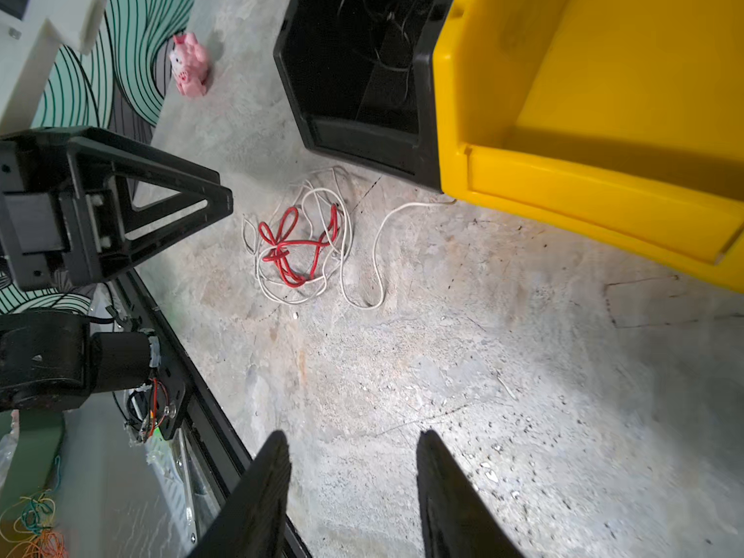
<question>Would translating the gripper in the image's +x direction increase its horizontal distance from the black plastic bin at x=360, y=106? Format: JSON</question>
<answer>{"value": false}</answer>
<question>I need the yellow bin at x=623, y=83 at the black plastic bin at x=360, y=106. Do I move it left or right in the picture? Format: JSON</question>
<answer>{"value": "left"}</answer>
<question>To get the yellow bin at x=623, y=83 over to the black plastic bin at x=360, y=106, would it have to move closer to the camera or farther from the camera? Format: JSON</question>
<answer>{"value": "farther"}</answer>
